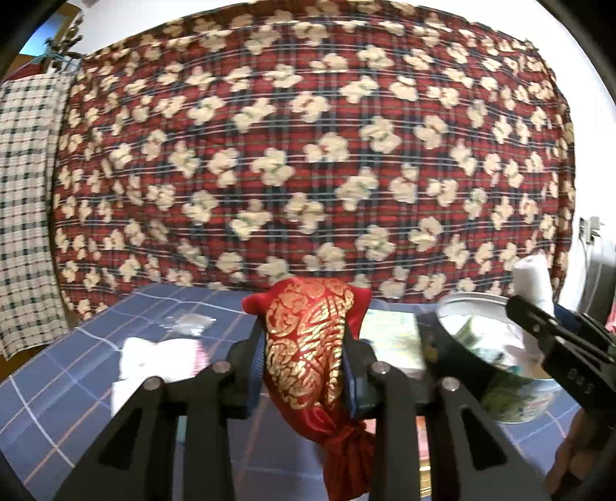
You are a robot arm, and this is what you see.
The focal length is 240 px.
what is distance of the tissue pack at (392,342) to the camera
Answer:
About 23.9 cm.
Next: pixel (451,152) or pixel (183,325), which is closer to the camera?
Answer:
Pixel (183,325).
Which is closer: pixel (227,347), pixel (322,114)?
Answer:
Pixel (227,347).
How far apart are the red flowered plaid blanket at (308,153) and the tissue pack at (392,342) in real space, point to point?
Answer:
About 33.3 cm.
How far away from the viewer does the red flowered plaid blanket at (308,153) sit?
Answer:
About 38.9 cm.
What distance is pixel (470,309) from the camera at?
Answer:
About 36.2 cm.
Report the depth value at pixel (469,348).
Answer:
About 22.0 cm.
